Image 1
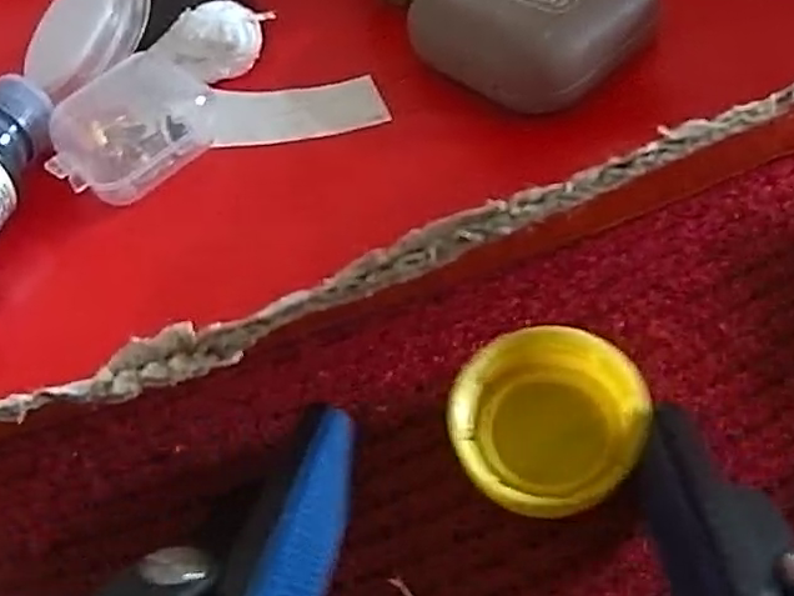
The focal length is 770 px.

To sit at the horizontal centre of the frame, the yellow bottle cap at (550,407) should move left.
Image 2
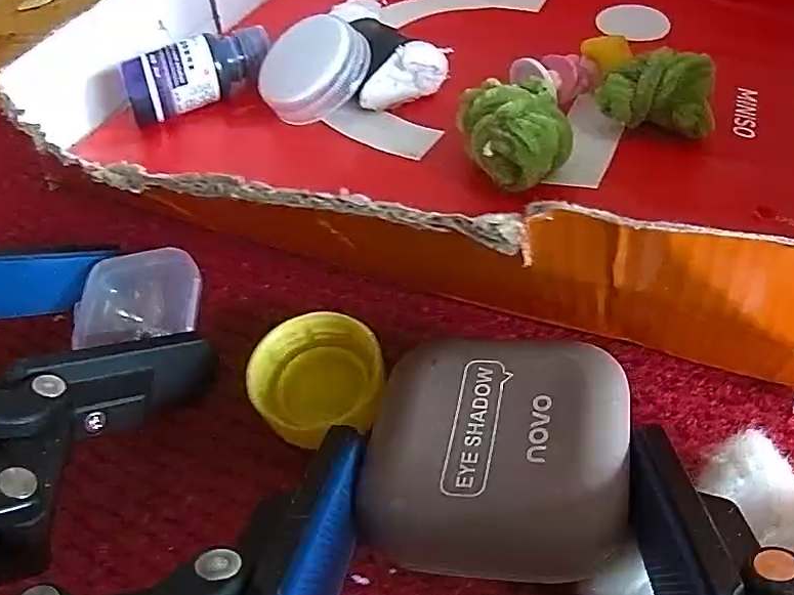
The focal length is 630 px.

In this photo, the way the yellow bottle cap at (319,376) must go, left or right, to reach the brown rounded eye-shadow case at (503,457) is right.
